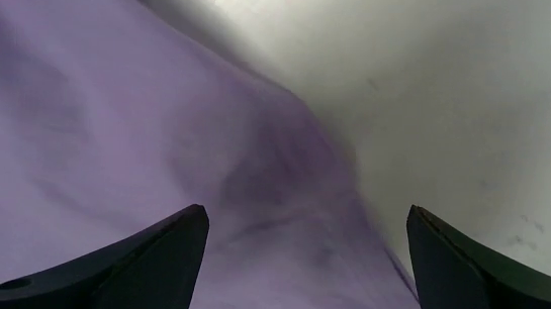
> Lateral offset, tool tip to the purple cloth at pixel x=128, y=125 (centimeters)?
left by 7.9
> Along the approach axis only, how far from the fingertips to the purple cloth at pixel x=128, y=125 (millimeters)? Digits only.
42
